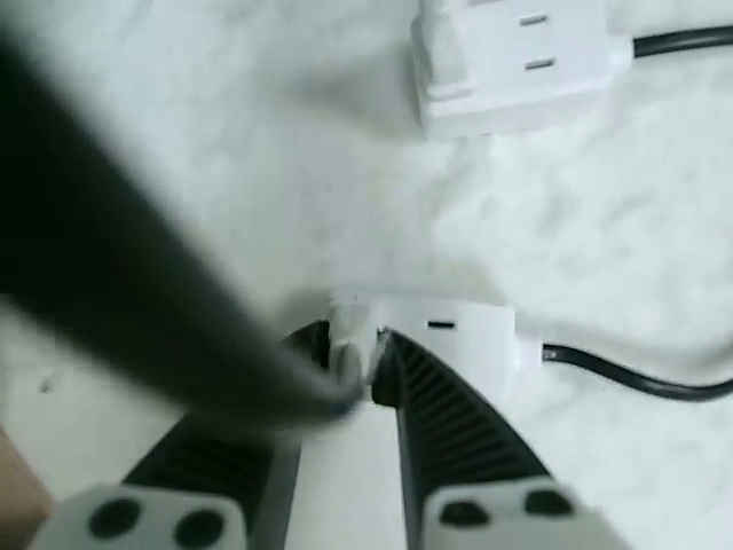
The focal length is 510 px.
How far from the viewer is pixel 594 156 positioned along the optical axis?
0.139m

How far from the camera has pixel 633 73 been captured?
0.139 meters

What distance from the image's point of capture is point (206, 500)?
0.247ft

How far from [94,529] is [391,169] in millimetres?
108

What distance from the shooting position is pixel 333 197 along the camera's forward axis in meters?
0.148

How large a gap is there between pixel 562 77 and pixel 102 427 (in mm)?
164

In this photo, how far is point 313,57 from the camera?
15.0 cm

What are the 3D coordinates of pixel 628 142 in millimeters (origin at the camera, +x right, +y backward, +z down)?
(67, -138, -35)

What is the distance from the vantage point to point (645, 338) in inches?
5.34

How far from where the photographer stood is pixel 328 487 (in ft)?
0.472

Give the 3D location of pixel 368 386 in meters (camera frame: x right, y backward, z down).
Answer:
(-0.002, -0.127, 0.027)

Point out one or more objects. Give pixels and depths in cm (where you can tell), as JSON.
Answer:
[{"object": "outlet socket", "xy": [515, 52]}, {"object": "white connector", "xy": [452, 331], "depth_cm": 13.7}]

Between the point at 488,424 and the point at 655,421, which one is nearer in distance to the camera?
the point at 488,424

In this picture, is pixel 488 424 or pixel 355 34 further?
pixel 355 34

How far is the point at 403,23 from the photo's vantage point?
0.148 m

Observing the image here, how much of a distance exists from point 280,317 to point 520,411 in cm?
7.1

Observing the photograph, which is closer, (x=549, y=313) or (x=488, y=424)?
(x=488, y=424)
